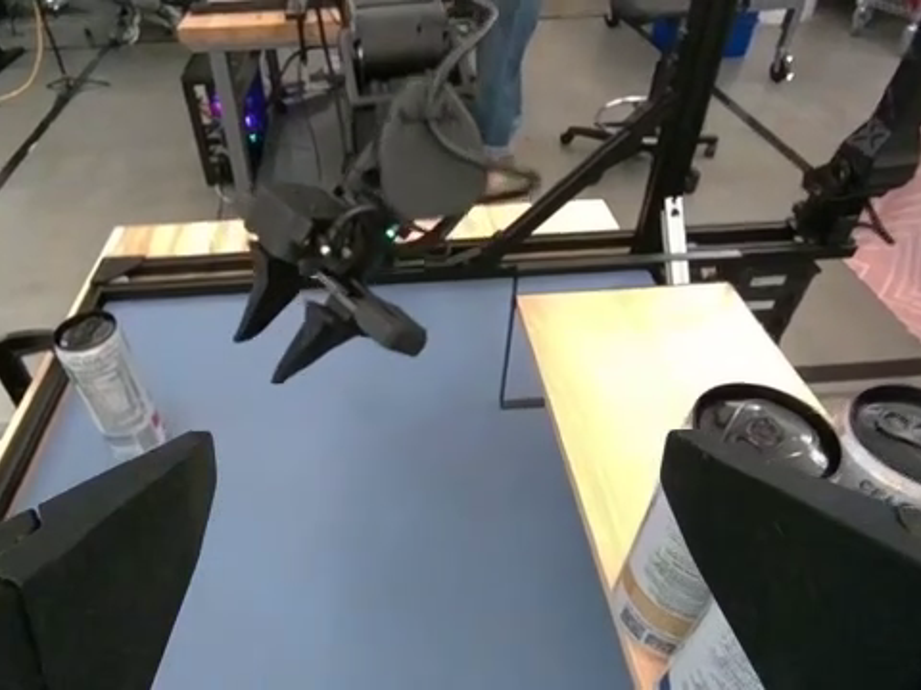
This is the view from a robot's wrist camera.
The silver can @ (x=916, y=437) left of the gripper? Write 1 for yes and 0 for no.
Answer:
0
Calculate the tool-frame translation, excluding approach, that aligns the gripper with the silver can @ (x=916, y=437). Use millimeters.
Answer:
211 millimeters to the right / 65 millimeters down.
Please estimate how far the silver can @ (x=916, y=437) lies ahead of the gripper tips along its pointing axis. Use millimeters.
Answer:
Around 132 millimeters.
